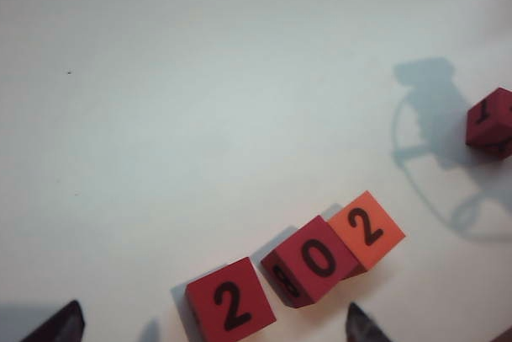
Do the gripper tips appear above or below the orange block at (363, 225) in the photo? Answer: below
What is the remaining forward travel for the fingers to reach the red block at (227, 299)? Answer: 130 mm
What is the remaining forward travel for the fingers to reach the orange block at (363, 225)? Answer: 189 mm
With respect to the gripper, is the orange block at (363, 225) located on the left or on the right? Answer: right
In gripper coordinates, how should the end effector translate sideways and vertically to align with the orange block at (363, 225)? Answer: 102 mm right and 119 mm down
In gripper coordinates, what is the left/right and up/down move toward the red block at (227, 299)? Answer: 9 mm left and 141 mm down
